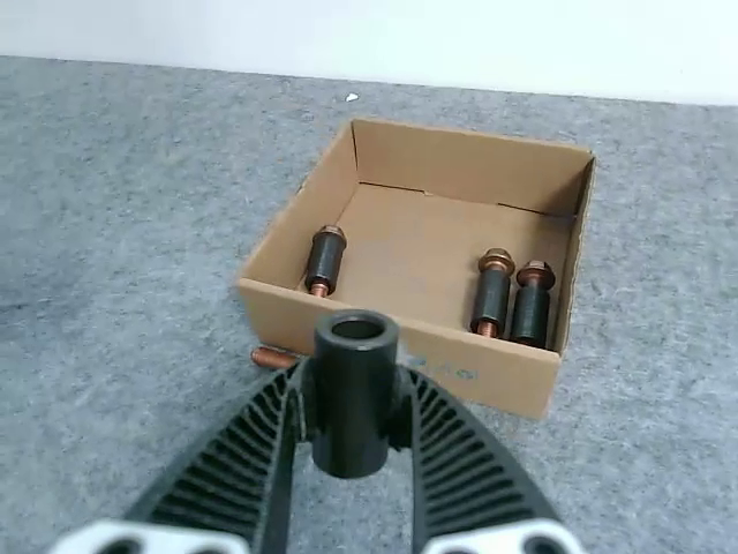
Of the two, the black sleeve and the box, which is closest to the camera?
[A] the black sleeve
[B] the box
A

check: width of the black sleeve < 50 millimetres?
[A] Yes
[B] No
A

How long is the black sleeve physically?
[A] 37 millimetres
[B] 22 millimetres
A

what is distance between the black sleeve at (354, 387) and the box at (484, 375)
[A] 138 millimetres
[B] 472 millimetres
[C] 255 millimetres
A

